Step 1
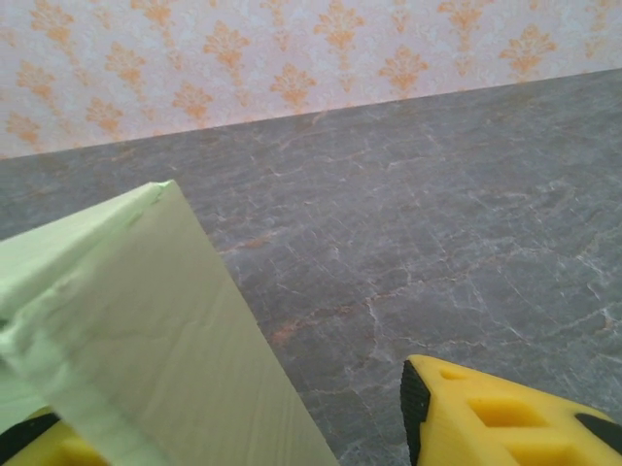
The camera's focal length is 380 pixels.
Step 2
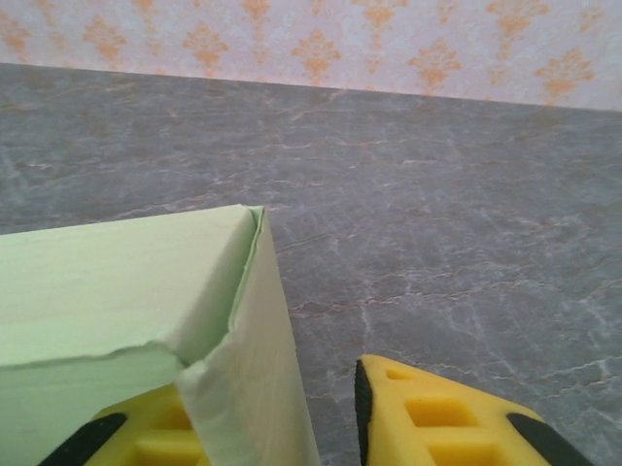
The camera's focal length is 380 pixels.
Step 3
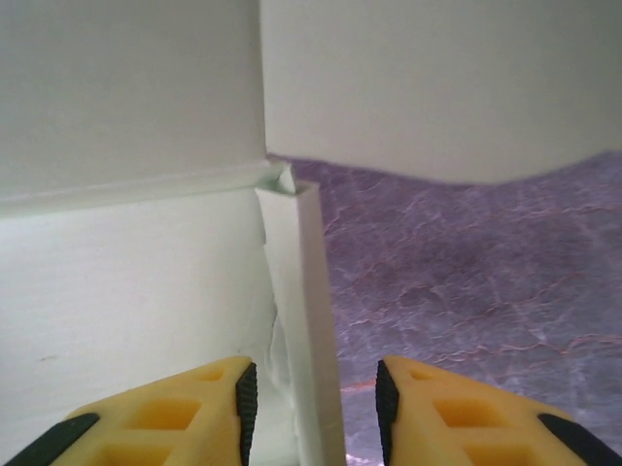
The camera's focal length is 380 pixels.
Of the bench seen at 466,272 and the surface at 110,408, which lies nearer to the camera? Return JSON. {"result": "surface at 110,408"}
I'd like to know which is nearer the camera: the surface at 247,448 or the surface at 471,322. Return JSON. {"result": "surface at 247,448"}
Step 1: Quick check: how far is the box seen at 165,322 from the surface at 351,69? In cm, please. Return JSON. {"result_cm": 47.4}
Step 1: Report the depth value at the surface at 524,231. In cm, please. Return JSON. {"result_cm": 28.2}
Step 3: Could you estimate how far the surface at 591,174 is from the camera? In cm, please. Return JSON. {"result_cm": 16.0}
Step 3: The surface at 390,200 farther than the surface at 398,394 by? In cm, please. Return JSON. {"result_cm": 13.7}
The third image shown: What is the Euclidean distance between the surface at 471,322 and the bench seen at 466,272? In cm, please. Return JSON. {"result_cm": 2.3}
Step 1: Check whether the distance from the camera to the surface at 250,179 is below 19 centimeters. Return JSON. {"result": false}
